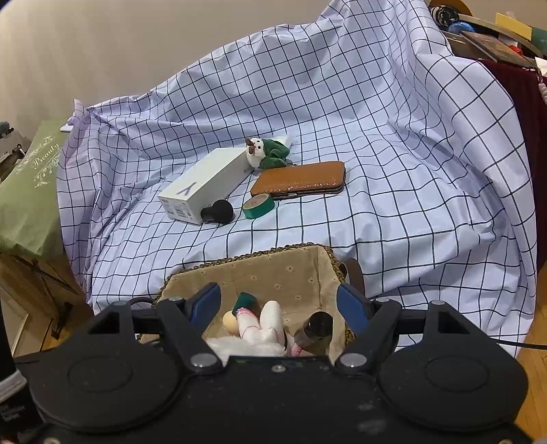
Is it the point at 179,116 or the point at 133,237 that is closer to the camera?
the point at 133,237

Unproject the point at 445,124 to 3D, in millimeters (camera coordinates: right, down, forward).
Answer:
(247, -151, 303)

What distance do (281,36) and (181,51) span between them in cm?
27.1

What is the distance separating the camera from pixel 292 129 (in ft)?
1.974

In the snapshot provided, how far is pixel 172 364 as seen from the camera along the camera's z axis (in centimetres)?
5.1

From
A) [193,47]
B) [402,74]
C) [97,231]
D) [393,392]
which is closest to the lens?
[393,392]

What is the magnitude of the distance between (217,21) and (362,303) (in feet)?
2.311

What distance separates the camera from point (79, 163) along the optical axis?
473mm

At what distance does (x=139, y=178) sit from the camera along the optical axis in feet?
1.978

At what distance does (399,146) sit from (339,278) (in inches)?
12.00

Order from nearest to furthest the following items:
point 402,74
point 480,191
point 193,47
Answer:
point 480,191, point 402,74, point 193,47

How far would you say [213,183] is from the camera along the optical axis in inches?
17.09

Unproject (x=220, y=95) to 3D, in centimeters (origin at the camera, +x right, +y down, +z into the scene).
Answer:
(-15.0, -32.5, 56.9)

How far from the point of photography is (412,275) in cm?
29.1

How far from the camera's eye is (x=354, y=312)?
10.5 cm

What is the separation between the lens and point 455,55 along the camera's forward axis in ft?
0.914

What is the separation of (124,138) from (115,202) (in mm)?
213

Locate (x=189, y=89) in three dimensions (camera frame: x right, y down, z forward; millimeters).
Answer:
(-230, -344, 552)

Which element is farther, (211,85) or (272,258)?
(211,85)

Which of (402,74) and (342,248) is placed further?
(402,74)

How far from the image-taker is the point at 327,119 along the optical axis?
572 mm

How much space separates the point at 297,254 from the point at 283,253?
0.058ft

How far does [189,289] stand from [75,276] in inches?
14.49
